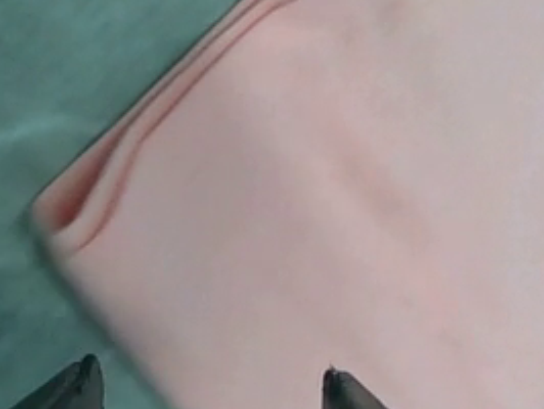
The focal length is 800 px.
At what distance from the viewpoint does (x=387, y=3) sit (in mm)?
268

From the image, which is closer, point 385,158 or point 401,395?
point 385,158

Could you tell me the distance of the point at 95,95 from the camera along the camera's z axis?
0.211 metres

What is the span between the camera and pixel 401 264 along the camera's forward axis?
29.6 centimetres

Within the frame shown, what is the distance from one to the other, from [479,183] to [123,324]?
0.513ft

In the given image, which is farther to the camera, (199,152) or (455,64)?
(455,64)

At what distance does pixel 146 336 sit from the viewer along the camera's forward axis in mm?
233

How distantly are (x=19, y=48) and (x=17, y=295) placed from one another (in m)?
0.063

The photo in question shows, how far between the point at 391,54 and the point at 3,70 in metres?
0.131

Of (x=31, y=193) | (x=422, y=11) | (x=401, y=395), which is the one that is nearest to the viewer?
(x=31, y=193)

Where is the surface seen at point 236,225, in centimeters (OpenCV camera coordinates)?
(-1.1, 0.7, 24.6)

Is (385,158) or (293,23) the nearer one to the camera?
(293,23)

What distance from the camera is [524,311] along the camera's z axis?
1.151 feet

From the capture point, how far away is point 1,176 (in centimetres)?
20.0

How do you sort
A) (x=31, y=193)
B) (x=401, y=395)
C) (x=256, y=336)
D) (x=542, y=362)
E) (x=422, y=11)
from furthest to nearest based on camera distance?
(x=542, y=362) > (x=401, y=395) > (x=422, y=11) > (x=256, y=336) > (x=31, y=193)

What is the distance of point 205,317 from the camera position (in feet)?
0.804

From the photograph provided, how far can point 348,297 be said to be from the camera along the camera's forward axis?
0.282 meters

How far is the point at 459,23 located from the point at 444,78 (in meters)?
0.019

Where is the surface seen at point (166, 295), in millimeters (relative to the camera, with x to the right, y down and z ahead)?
(-31, 27, 235)

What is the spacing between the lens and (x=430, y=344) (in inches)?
12.41

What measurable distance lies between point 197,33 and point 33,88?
0.050 m

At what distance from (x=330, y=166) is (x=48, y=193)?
0.097 metres

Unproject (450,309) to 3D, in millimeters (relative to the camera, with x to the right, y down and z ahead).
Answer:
(71, 42, 318)
